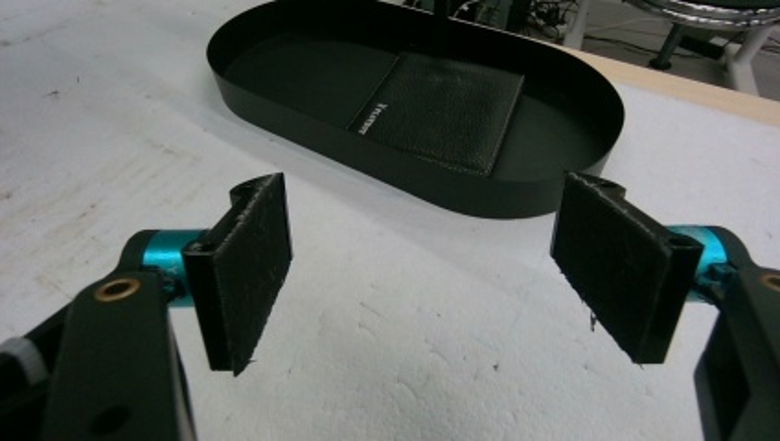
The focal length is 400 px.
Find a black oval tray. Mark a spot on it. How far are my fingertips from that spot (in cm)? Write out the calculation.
Where the fingertips would meet: at (420, 251), depth ≈ 11.2 cm
Black oval tray: at (304, 54), depth ≈ 33.5 cm
Forward = object depth - fingertip depth = 33.5 - 11.2 = 22.3 cm
Right of the fingertips ≈ -8.0 cm
Down from the fingertips ≈ -14.9 cm
Distance = sqrt(forward^2 + right^2 + down^2) = sqrt(22.3^2 + (-8.0)^2 + (-14.9)^2) = 28.0 cm
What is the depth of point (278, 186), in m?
0.109
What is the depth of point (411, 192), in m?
0.230
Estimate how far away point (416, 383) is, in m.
0.164
